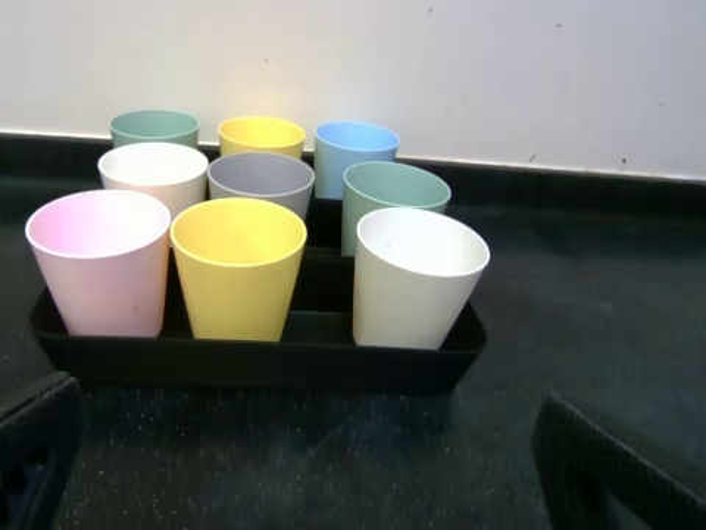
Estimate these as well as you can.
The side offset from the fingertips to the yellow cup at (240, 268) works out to three centimetres to the left.
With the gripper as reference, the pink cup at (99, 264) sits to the left.
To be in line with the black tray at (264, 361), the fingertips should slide two centimetres to the left.
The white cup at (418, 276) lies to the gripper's right.
